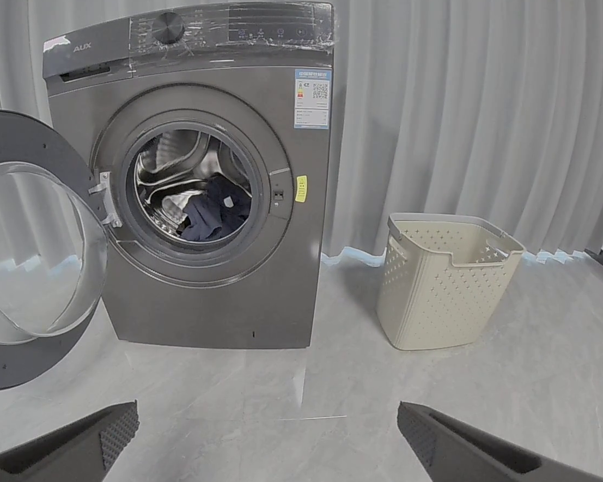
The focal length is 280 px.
[INFO] laundry basket in frame: yes
[INFO] machine pixel: (206, 173)
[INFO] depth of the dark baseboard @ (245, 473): no dark baseboard in view
